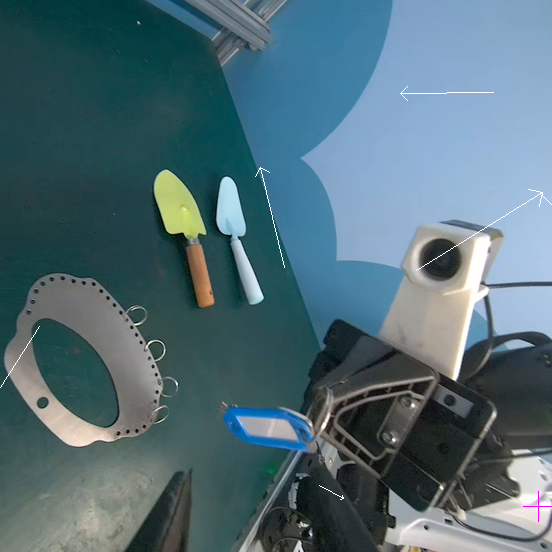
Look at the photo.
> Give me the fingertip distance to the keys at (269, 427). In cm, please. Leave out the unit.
4.4
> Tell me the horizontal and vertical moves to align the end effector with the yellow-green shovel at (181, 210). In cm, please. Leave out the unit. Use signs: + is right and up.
[-9.0, +0.4]
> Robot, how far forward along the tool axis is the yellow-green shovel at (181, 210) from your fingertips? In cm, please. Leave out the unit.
37.4
